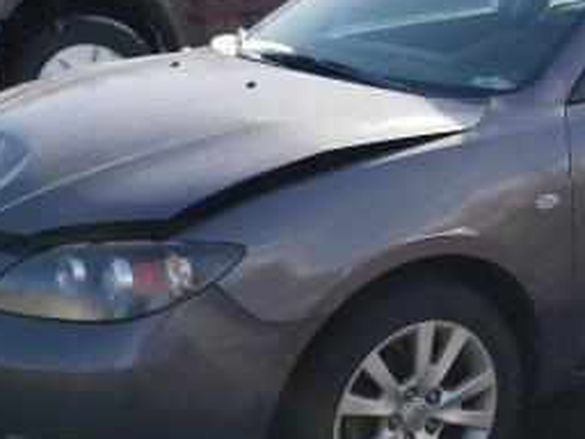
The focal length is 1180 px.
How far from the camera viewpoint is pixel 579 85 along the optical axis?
129 inches

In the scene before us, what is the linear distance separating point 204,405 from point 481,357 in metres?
0.81

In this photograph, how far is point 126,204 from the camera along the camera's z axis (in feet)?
9.35

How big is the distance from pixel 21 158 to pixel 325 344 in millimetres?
948

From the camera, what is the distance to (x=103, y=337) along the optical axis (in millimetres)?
2728

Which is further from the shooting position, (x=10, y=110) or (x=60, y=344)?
(x=10, y=110)

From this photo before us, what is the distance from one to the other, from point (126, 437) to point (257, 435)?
0.30m

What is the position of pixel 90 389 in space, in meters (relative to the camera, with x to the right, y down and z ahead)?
(-0.44, 0.38, 2.72)

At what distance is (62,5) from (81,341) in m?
4.49

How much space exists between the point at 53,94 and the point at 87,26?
3.21 metres

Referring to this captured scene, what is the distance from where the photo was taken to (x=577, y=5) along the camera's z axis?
3.43 meters

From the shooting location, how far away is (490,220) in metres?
3.04

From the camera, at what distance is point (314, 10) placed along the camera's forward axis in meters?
4.17

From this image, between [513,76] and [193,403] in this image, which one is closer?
[193,403]

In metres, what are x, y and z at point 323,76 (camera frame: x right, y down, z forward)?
(0.09, -0.43, 3.58)

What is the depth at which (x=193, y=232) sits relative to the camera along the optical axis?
278 centimetres

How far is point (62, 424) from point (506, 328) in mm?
1185

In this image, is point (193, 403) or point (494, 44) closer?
point (193, 403)

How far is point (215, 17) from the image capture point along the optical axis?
710 centimetres

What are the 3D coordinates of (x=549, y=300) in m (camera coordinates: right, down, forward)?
(0.71, 0.23, 3.22)

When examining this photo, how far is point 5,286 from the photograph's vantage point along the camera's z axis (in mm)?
2867
